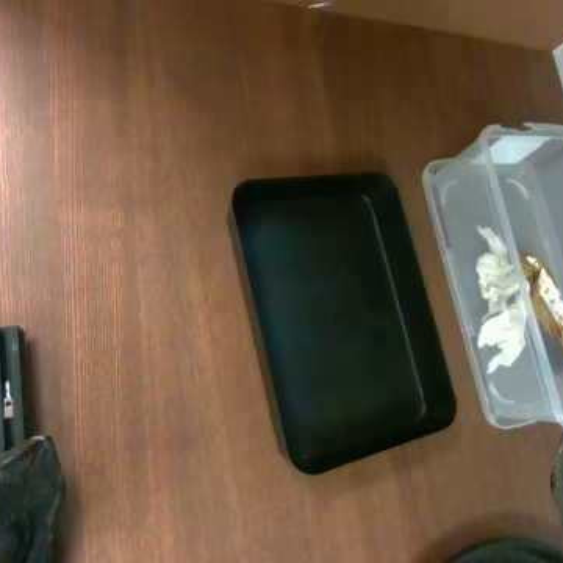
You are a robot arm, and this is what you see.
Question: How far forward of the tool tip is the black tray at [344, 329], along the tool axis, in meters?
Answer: 0.371 m.

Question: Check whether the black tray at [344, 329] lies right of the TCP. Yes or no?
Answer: Yes.

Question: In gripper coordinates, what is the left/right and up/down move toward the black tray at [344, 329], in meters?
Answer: Right 0.032 m / down 0.196 m.

